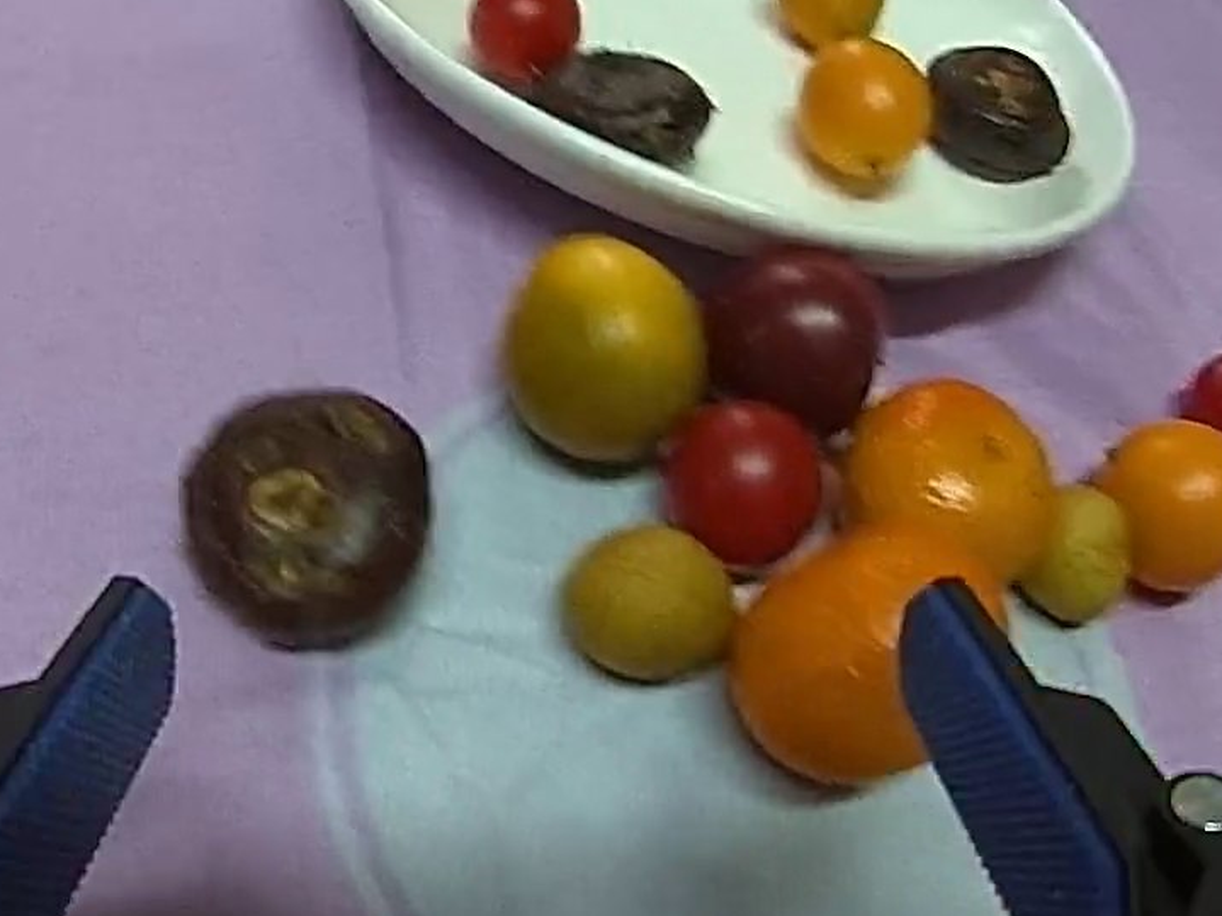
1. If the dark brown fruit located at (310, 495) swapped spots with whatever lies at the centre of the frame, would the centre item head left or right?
left
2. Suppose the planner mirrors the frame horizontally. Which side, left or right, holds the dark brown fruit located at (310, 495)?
right
